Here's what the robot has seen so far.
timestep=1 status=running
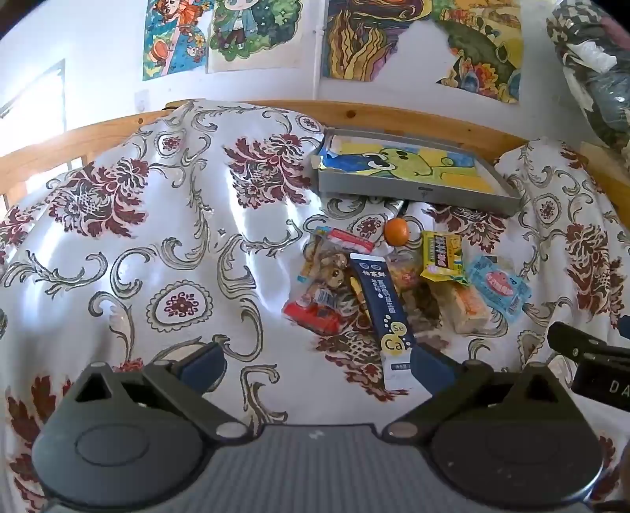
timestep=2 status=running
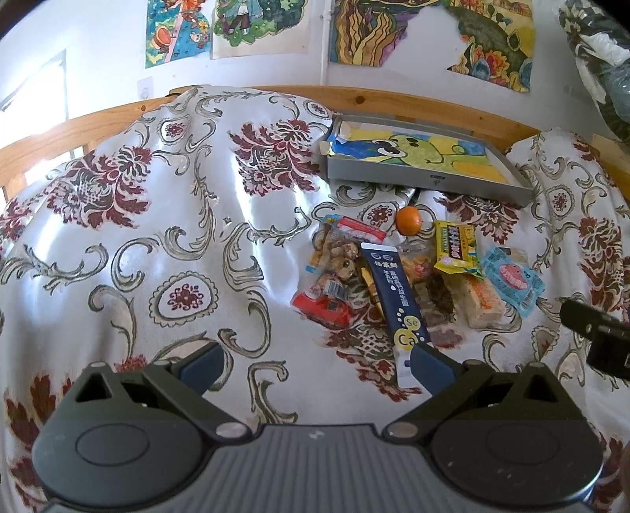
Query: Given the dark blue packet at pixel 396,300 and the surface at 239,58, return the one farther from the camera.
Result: surface at 239,58
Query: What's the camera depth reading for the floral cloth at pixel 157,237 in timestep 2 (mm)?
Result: 292
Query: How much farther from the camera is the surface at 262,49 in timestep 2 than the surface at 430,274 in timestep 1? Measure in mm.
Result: 259
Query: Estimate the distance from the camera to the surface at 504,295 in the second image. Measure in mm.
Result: 291
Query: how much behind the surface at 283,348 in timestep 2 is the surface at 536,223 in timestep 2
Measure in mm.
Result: 132
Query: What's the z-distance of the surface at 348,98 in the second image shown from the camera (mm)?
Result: 560
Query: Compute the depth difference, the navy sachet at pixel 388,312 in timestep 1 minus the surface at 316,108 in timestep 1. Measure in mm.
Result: -317
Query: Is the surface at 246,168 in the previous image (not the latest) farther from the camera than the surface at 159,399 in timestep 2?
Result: Yep
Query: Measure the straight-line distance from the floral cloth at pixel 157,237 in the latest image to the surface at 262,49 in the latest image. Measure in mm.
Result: 587
